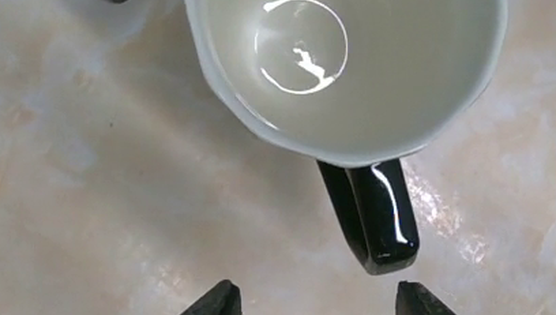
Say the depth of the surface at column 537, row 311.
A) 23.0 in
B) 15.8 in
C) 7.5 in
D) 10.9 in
D
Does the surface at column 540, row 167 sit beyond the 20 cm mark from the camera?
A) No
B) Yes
B
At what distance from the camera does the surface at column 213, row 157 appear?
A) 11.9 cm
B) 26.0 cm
B
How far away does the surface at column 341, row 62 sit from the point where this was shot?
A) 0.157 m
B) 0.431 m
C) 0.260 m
C
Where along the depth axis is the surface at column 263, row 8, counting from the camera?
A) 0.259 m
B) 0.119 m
A
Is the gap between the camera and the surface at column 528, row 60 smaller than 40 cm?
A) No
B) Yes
B
